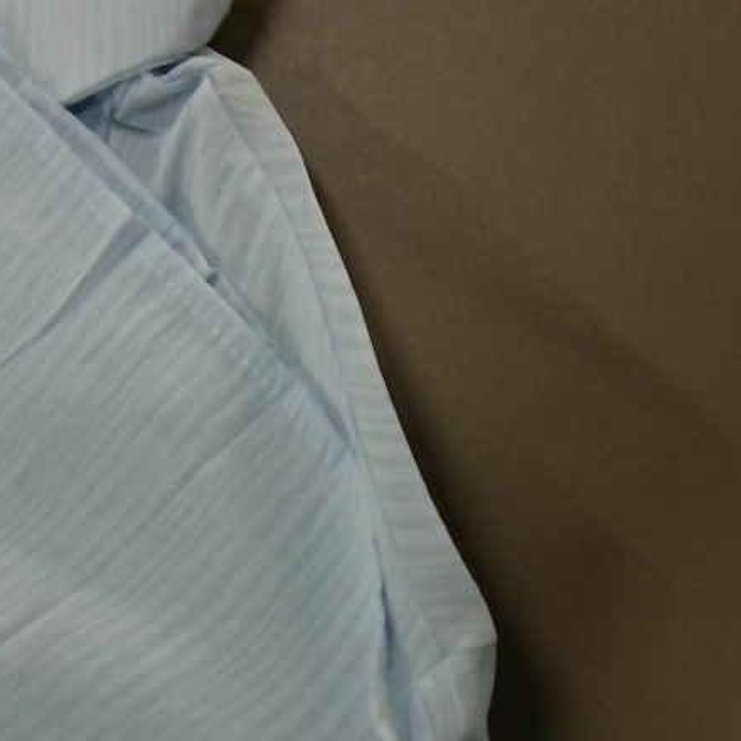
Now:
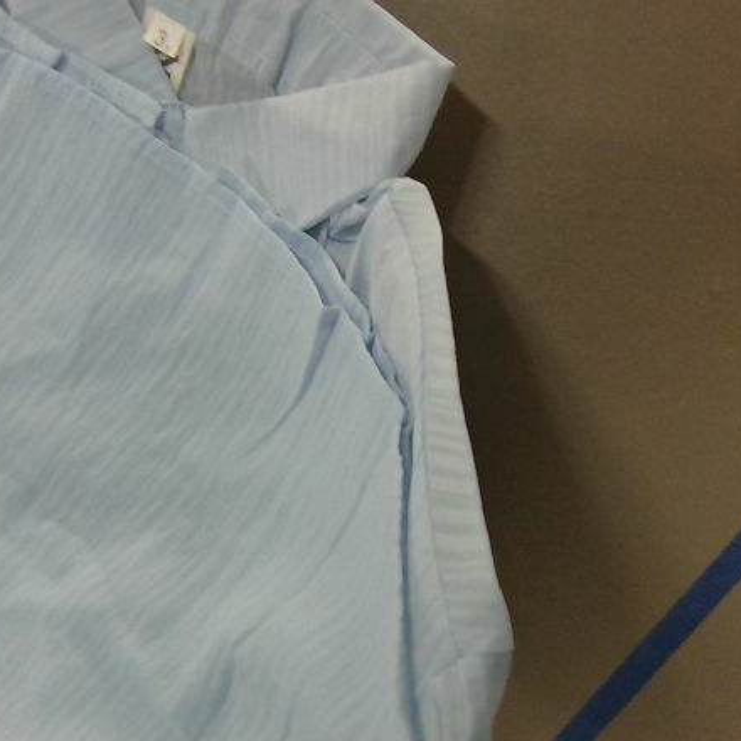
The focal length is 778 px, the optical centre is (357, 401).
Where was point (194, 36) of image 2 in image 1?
out of view
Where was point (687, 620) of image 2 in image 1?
out of view
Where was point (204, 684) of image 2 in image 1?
out of view
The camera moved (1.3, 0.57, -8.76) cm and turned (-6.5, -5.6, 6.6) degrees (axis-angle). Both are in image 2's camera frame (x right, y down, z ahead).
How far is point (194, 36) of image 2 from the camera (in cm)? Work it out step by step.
Same point in image 1: out of view, so can't triangulate
Estimated depth ~ 29.1 cm
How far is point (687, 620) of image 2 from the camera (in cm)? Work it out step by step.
Same point in image 1: out of view, so can't triangulate
Estimated depth ~ 25.9 cm
